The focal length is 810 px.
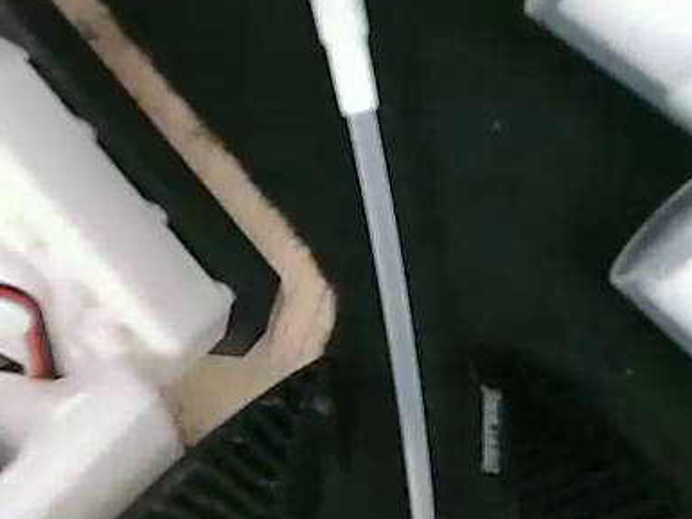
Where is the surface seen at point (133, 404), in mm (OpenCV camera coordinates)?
(-29, 20, 116)

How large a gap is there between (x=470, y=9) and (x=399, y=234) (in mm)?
36

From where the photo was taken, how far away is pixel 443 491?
148mm

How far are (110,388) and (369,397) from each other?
0.159 ft

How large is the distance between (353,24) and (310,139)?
0.114 ft

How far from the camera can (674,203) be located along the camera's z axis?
4.16 inches

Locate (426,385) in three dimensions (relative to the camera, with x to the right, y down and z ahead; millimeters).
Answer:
(14, 22, 140)

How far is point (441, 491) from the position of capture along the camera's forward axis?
0.148 m

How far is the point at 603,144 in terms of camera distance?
4.30 inches

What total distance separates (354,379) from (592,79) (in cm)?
6.9

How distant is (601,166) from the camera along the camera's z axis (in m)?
0.110

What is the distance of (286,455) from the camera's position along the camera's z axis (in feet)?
0.360

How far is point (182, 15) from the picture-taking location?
132 mm

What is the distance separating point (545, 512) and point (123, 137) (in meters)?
0.092

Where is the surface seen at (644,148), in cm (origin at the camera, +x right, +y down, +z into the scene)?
(4.0, -1.5, 10.7)

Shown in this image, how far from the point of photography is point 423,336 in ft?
0.445

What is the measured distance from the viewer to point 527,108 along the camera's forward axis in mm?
112

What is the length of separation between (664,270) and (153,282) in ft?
0.267
